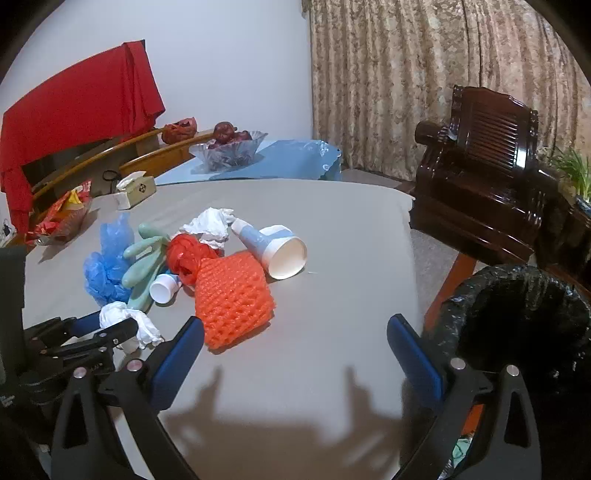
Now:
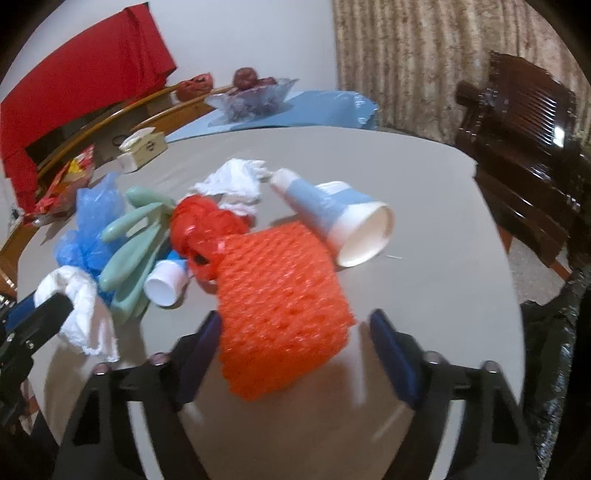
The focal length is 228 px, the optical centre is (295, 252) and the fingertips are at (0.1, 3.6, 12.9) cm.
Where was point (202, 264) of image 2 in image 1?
[188, 274]
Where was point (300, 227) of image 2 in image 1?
[247, 254]
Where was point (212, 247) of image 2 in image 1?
[194, 263]
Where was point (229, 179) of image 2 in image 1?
[207, 223]
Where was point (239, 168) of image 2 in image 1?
[214, 215]
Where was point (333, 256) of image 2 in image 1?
[266, 272]
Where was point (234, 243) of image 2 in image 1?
[208, 262]
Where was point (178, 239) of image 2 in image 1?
[173, 260]
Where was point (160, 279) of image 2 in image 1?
[161, 283]
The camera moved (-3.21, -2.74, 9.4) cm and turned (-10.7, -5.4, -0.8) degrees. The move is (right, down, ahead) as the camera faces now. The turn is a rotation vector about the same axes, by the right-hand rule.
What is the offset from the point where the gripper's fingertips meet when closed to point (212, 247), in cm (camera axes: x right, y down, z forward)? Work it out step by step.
Same point in image 1: (194, 263)
Lens distortion: too large to triangulate
Depth: about 14.0 cm
Right of the camera: about -5.4 cm
Down from the camera: about -0.3 cm
Offset = (right, down, depth) - fingertips = (-5.4, -0.3, 14.0) - (0.1, 3.6, 12.9) = (-5.5, -3.9, 1.1) cm
Between the fingers? no
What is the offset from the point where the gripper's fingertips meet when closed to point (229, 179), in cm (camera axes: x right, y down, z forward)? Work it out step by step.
Same point in image 1: (207, 223)
Lens distortion: small
With the camera's turn undone = (207, 223) rotated by (10.7, 5.4, 0.8) degrees = (229, 179)
Shift in x = 229 - 229 = 0 px, too small to triangulate
Depth: about 22.5 cm
Right of the camera: about -7.0 cm
Down from the camera: about -7.7 cm
Offset = (right, down, depth) - fingertips = (-7.0, -7.7, 22.5) - (0.1, 3.6, 12.9) = (-7.1, -11.3, 9.6) cm
Between the fingers? no
